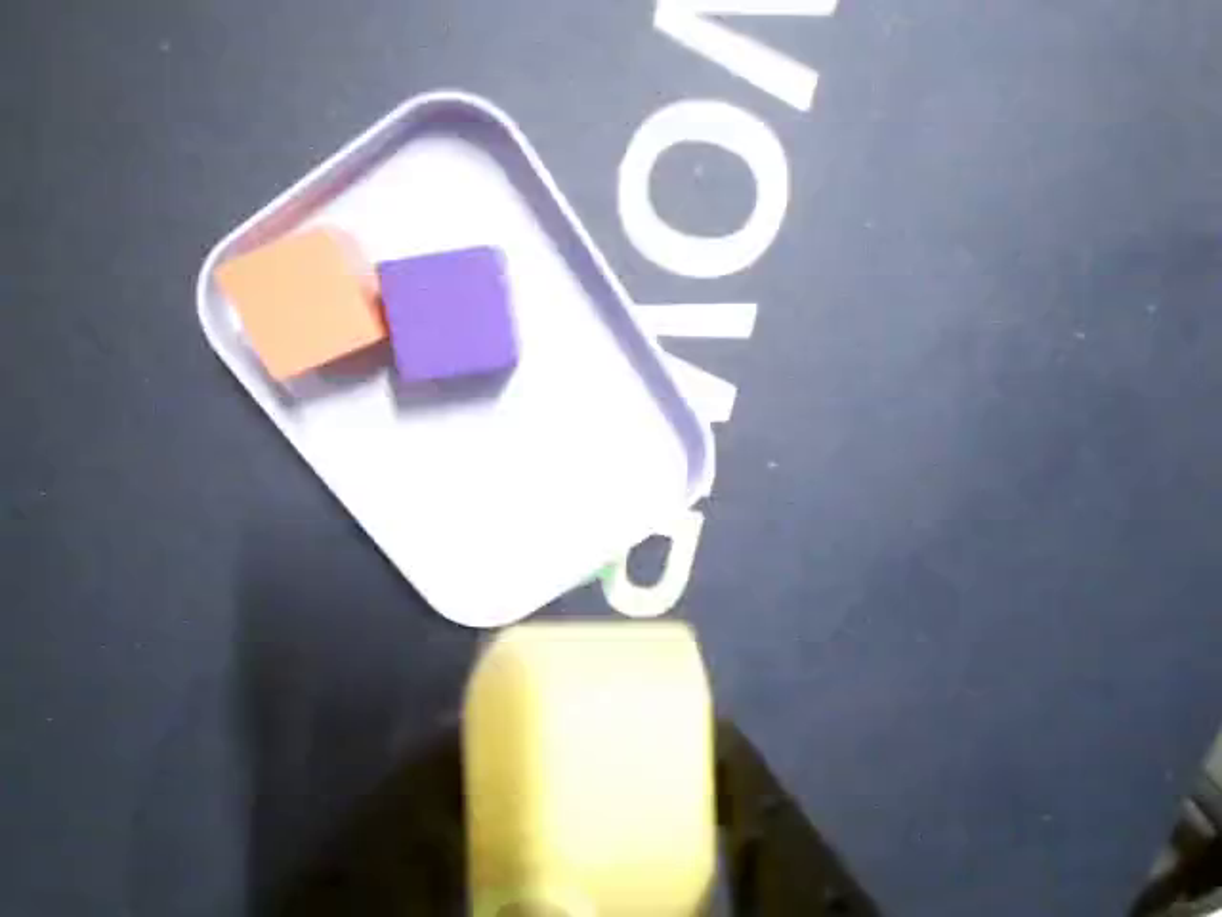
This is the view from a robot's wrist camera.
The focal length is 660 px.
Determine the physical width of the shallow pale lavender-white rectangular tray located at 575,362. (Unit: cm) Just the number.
11.5
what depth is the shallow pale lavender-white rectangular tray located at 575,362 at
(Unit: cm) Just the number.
16.9
